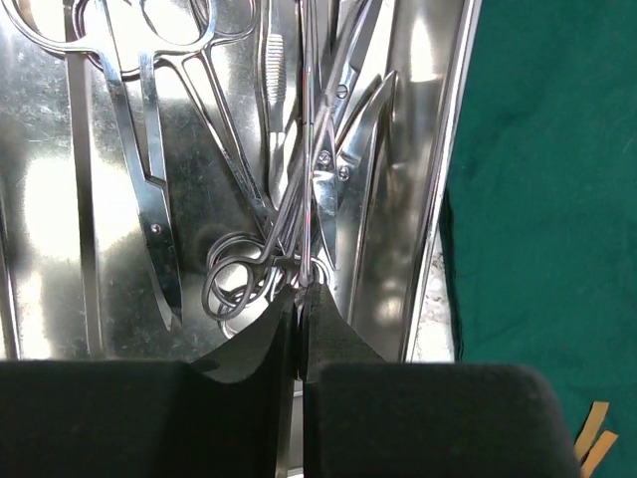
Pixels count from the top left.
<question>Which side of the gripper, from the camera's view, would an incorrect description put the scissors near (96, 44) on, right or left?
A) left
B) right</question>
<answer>B</answer>
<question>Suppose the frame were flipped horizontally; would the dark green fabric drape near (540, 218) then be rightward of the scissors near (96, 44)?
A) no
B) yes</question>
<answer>A</answer>
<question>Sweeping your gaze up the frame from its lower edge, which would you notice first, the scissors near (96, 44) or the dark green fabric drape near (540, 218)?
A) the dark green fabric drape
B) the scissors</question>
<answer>A</answer>
